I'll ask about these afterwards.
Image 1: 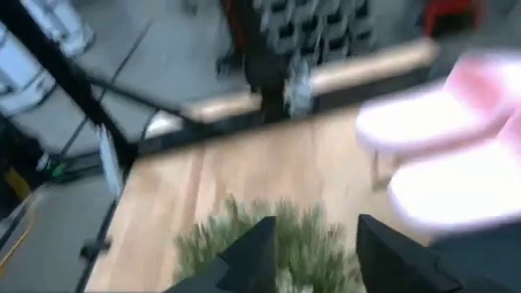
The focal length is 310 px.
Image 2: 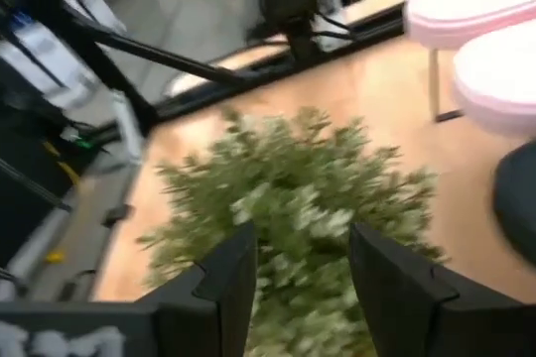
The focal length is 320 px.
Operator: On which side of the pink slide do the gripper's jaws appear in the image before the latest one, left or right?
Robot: left
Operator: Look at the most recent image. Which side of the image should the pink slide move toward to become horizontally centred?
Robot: left
